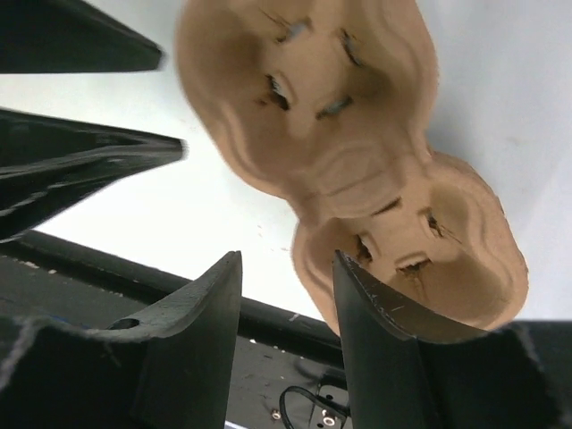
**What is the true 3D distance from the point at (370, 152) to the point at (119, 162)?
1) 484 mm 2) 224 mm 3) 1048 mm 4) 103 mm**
4

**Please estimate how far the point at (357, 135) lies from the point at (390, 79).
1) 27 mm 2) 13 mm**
1

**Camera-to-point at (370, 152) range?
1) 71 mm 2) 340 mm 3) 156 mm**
3

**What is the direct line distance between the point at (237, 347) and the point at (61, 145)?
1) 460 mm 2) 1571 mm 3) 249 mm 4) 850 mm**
3

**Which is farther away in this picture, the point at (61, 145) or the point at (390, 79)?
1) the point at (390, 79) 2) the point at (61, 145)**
1

